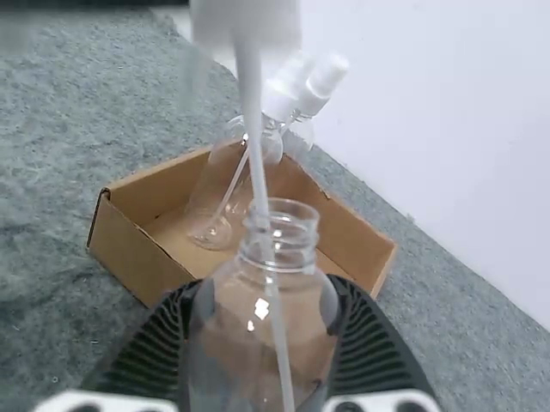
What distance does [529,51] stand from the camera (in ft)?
1.048

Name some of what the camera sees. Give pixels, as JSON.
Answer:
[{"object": "open bottle", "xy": [275, 258]}]

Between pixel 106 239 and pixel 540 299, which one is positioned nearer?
pixel 106 239

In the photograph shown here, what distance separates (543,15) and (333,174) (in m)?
0.216

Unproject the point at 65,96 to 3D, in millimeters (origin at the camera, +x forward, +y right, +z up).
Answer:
(317, -167, 88)

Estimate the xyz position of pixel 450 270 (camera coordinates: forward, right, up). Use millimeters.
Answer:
(363, 167, -61)

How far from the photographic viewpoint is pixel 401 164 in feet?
1.321

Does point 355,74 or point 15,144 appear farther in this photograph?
point 355,74

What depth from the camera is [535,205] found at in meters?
0.351

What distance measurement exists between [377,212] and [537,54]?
0.184 m

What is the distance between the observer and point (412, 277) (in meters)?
0.328

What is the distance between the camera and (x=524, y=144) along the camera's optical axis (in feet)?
1.122

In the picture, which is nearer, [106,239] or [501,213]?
[106,239]

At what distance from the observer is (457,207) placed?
38.6cm

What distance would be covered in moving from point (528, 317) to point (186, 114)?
0.377 m

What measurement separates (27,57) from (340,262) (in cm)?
31.3

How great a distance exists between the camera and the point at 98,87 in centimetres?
34.2

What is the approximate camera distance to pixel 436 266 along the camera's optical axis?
35.8 cm
